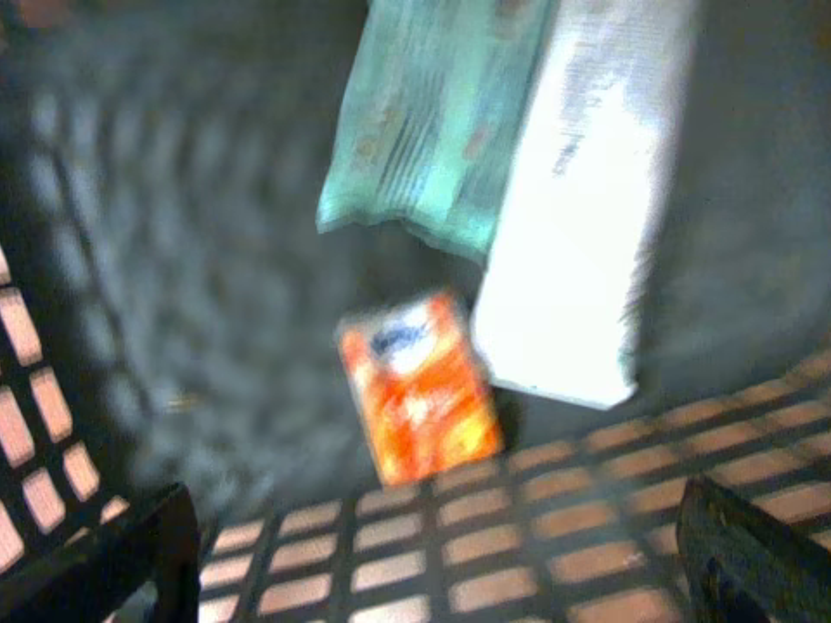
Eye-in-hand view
Q1. What's the spacing between the jaw tips and the rice bag at (445, 61) (inches)? A rough figure will do. Reply in plain English.
A1. Distance from the claw tips to the rice bag at (445, 61) is estimated at 7 inches.

Q2. How far does the hand have to reach forward to get level with the packet at (418, 388) (inches)? A rough figure will do. Reply in plain English.
A2. Along the tool axis, the packet at (418, 388) sits beyond the tool tip by 5 inches.

Q3. Are you pointing at the packet at (418, 388) closely enough that the miss is under 1 inch? Answer yes or no.
A3. No.

